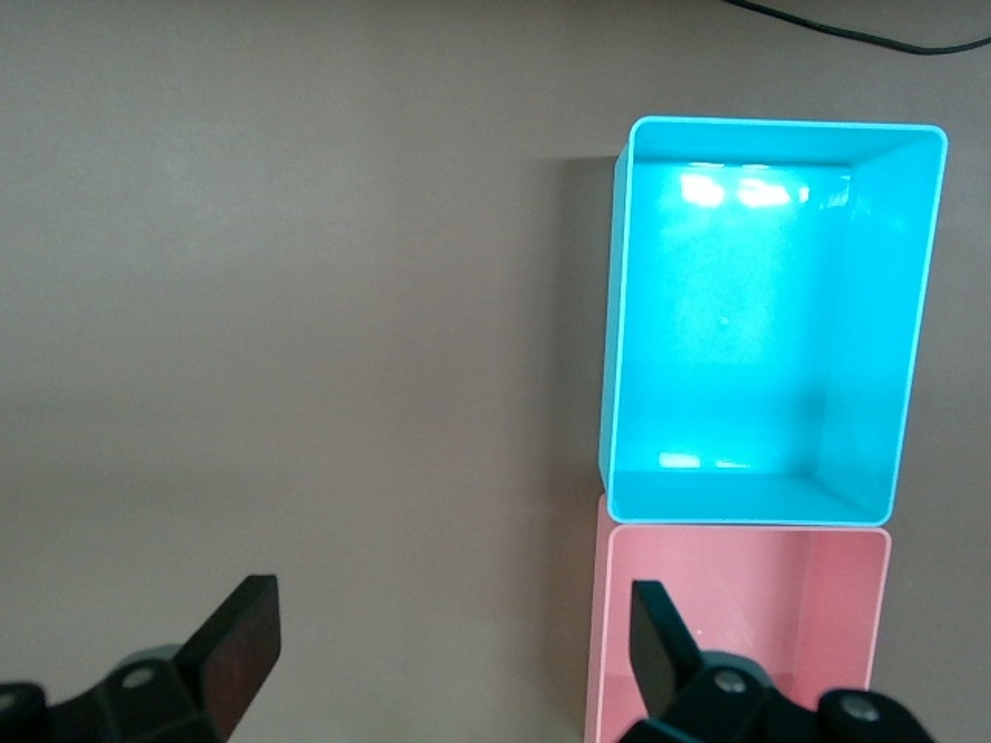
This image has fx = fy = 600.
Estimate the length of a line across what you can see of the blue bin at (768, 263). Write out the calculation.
True size ~ 31.9 cm
Edges: (760, 522), (782, 122)
Size in pixels = sqrt((782 - 760)**2 + (522 - 122)**2) = 401 px
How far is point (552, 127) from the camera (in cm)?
53.6
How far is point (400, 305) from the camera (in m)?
0.563
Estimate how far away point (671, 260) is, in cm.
55.9
